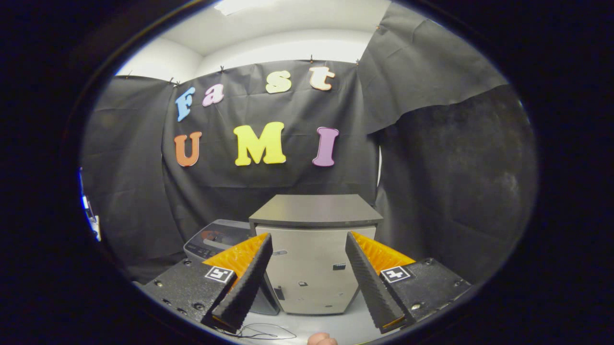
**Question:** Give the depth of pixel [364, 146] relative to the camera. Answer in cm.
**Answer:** 97.3 cm

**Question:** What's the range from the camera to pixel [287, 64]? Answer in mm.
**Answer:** 965 mm

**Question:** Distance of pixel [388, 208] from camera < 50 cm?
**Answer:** nope

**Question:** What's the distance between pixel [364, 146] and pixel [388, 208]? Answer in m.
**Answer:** 0.485 m

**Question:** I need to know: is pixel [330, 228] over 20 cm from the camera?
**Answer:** yep

